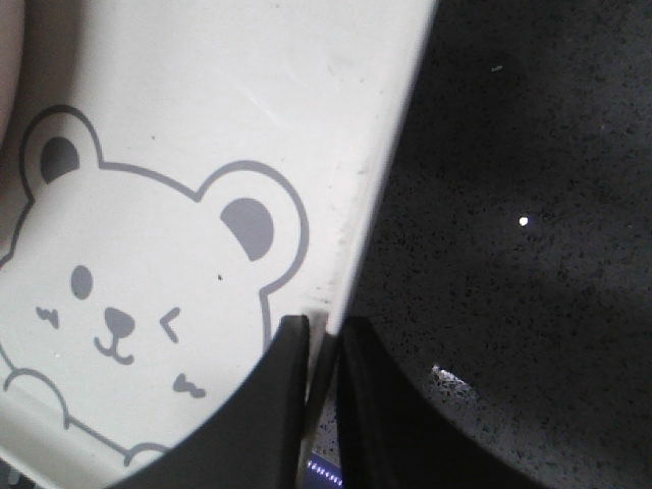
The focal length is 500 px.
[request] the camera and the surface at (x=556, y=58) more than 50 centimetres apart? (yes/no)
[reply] No
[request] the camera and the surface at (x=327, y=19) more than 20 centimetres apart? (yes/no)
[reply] No
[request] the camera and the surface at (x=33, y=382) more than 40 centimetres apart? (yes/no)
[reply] No
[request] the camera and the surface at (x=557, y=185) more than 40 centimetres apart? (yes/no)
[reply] No
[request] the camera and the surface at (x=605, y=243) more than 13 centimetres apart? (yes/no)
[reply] Yes
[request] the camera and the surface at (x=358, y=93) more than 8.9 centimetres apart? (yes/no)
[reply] Yes
